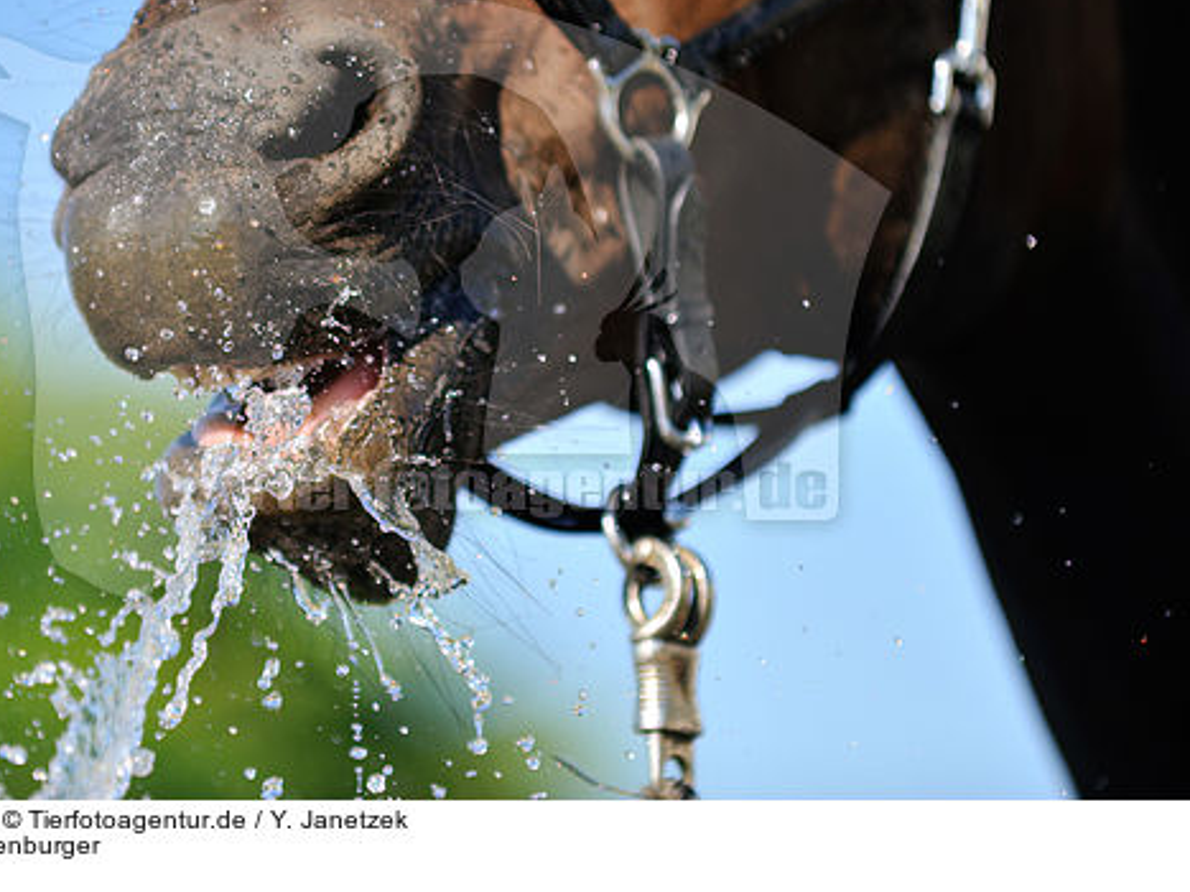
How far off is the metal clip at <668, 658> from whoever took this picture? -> 740 mm
